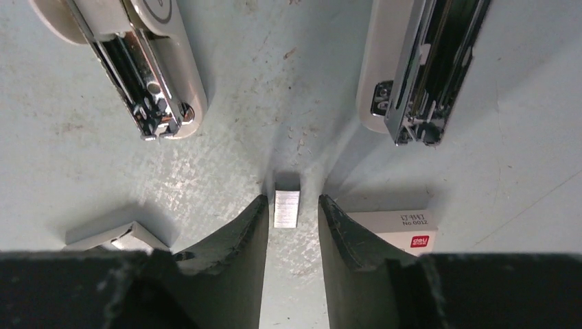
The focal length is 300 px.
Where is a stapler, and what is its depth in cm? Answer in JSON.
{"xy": [423, 31], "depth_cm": 7.6}
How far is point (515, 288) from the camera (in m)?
0.03
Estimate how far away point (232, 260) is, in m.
0.07
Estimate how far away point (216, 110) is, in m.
0.12
